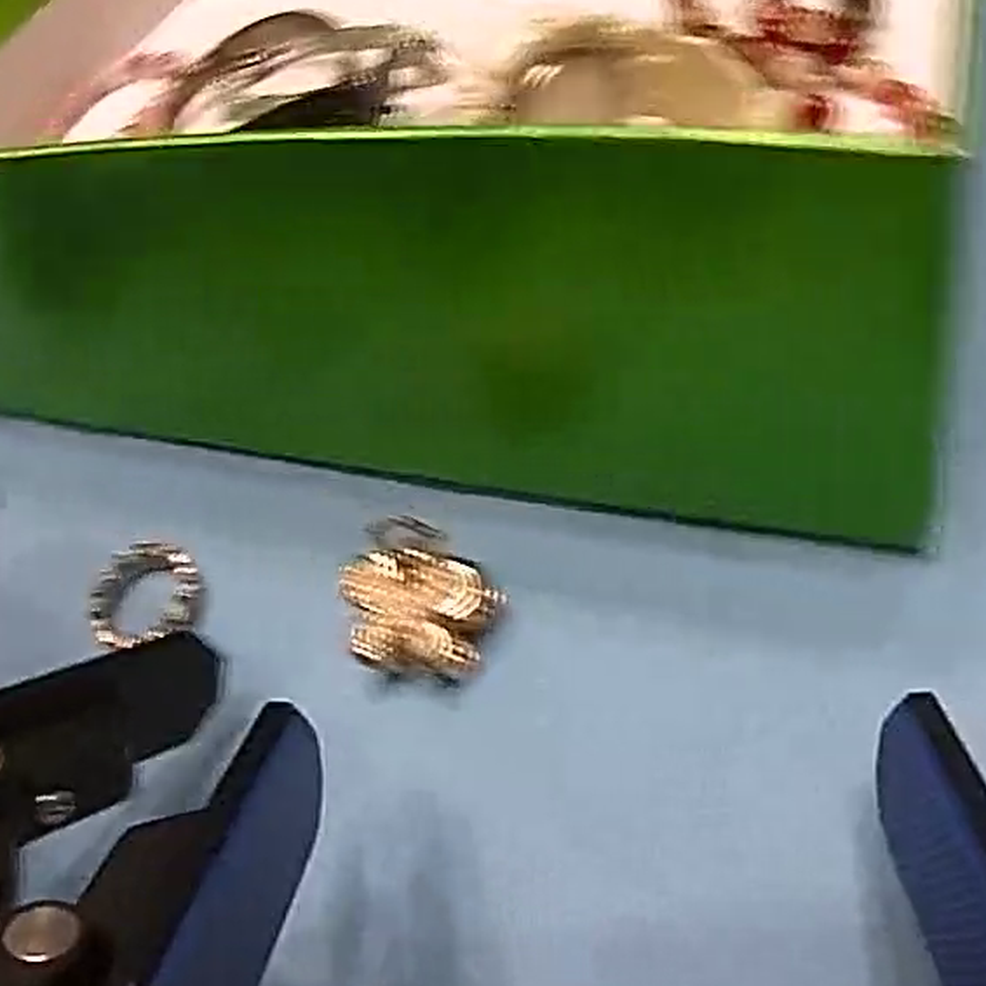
The gold brooch at pixel (422,603) is at a depth of 15.4 cm.
In reality, the gold brooch at pixel (422,603) is 2.3 cm wide.
The distance from the gold brooch at pixel (422,603) to the box at pixel (643,321) is 5.4 cm.
